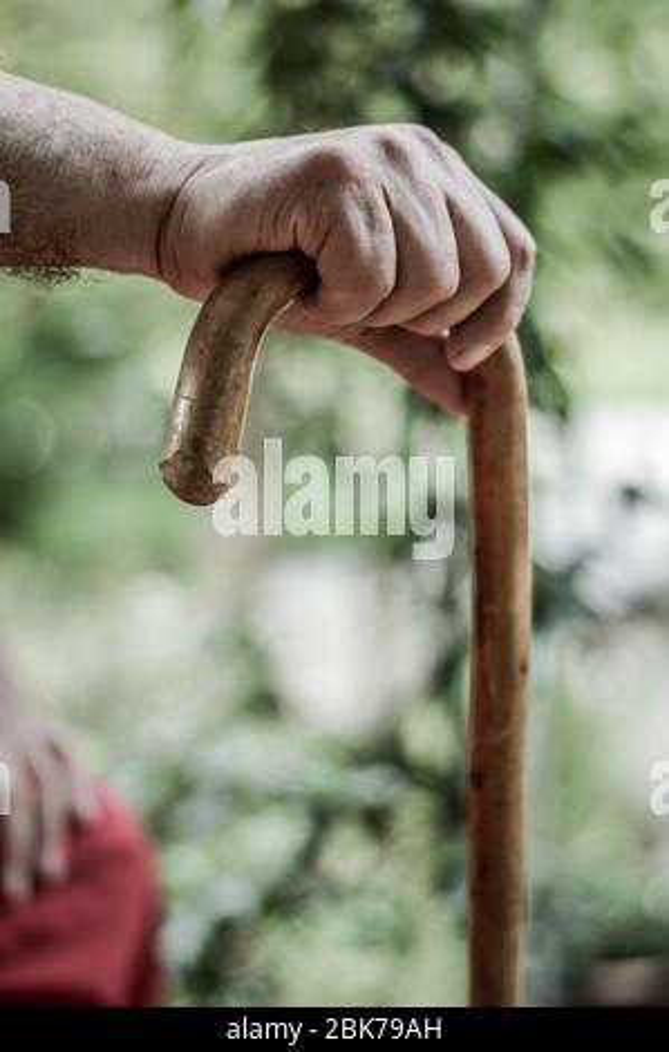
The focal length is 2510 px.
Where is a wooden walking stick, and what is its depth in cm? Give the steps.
Pixel: (491, 549)
Edges: (256, 260), (517, 999)
Size in pixels = √((517 - 256)² + (999 - 260)²) = 784 px
Actual size ≈ 25.0 cm
Distance from the camera = focal length × actual size / size in pixels = 2510 × 25.0 / 784 = 80.0 cm
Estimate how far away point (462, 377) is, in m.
0.801
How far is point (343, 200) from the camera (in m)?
0.709
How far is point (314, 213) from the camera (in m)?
0.711
